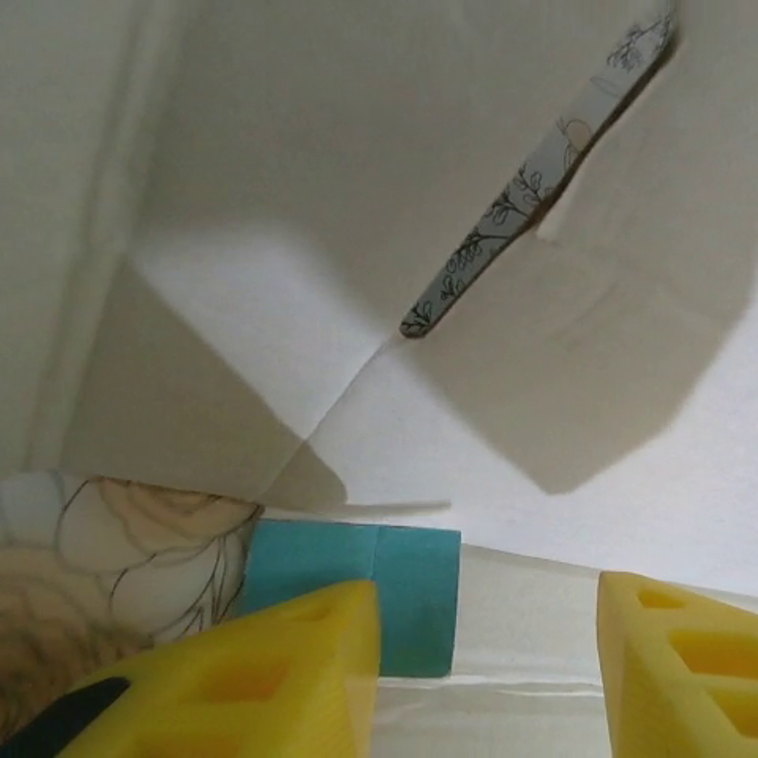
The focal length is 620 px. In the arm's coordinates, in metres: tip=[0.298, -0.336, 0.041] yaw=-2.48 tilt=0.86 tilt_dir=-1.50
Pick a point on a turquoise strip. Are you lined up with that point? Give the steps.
Turquoise strip: pixel (392, 581)
Spot straight below the gripper: (458, 600)
Offset right in the image ≈ -0.011 m
Offset up in the image ≈ 0.004 m
Image right, in the arm's axes = (cos(yaw), sin(yaw)) = (cos(-2.48), sin(-2.48)) = (-0.789, -0.614)
Image up, in the arm's axes = (-sin(yaw), cos(yaw)) = (0.614, -0.789)
Move = offset right × image right + offset up × image up = -0.011 × (-0.789, -0.614) + 0.004 × (0.614, -0.789) = (0.011, 0.004) m
Goal = tip + move = (0.298, -0.336) + (0.011, 0.004) = (0.309, -0.332) m
Length of the move = √(0.011² + 0.004²) = 0.012 m
Lined up (within 0.02 m)? 0.012 < 0.02, so yes
